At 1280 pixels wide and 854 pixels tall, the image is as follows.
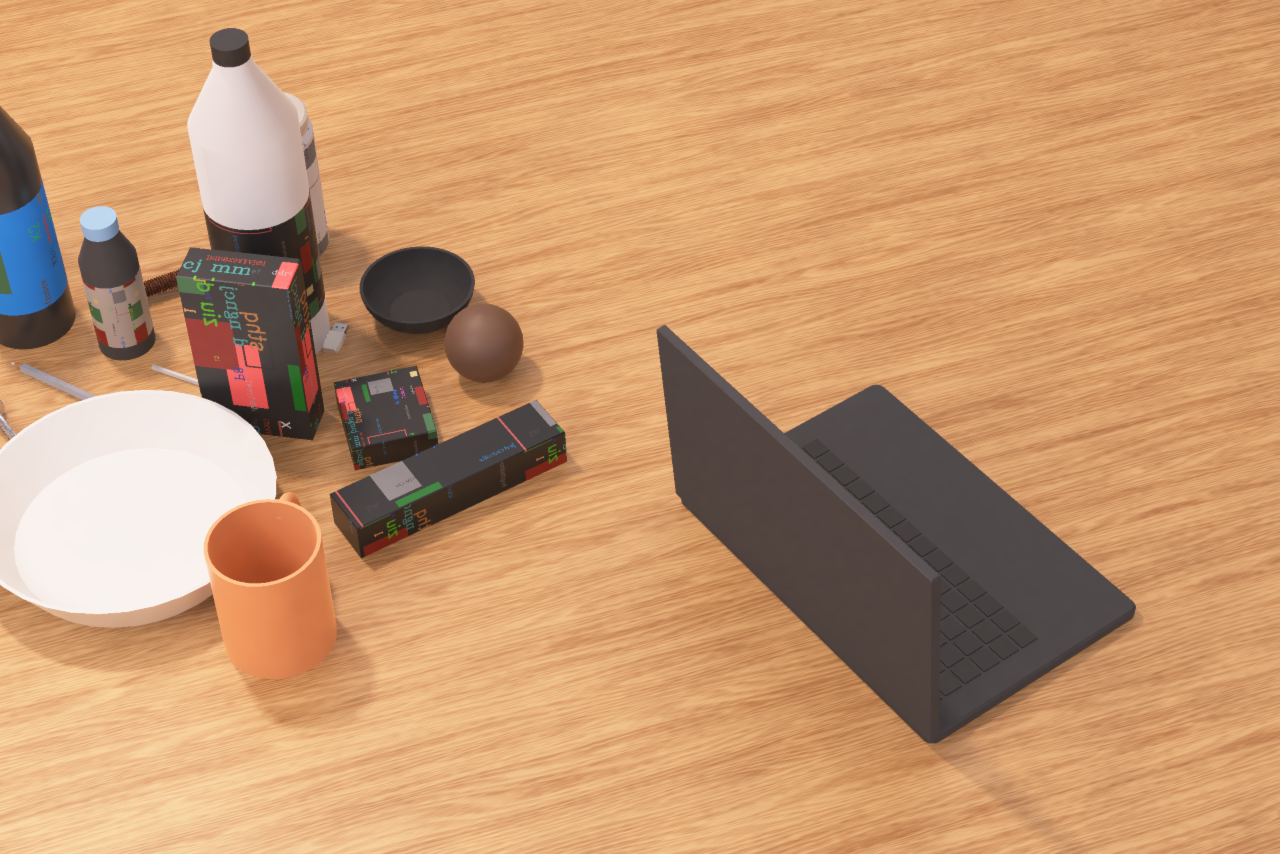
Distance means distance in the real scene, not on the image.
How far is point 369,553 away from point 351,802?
23.7cm

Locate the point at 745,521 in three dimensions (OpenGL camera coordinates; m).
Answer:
(0.080, -0.072, -1.776)

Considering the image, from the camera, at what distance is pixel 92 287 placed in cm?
194.8

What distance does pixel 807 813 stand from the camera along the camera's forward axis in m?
1.662

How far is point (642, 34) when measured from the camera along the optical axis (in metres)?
2.325

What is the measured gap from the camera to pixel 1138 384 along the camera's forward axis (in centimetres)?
196.3

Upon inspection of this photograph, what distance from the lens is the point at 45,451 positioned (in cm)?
189.3

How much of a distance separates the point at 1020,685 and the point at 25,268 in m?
0.892

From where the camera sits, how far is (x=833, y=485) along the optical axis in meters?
1.614

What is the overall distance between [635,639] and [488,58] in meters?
0.757

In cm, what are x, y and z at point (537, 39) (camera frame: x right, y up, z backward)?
(-10.2, 38.6, -232.2)

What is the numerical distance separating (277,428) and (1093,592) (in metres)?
0.675

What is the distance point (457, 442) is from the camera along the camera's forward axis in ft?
6.161

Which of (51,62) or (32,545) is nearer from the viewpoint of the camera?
(32,545)

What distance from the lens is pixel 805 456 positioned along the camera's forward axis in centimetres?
163.4

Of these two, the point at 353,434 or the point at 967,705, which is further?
the point at 353,434

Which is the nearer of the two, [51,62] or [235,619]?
[235,619]
